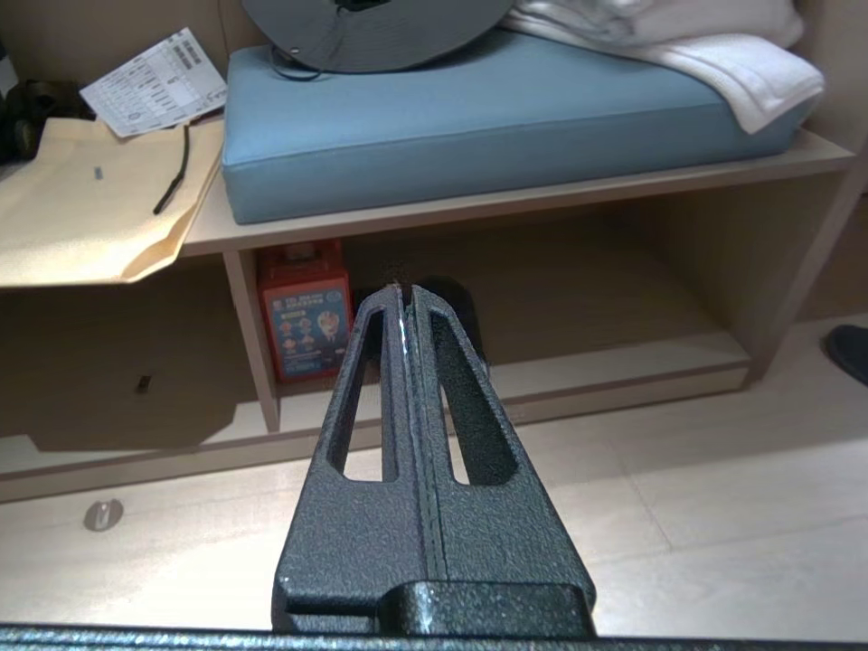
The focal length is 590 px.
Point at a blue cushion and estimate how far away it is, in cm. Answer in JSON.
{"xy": [533, 111], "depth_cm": 69.4}
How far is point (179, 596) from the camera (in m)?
0.807
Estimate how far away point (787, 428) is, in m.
0.944
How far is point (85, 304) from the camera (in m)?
1.187
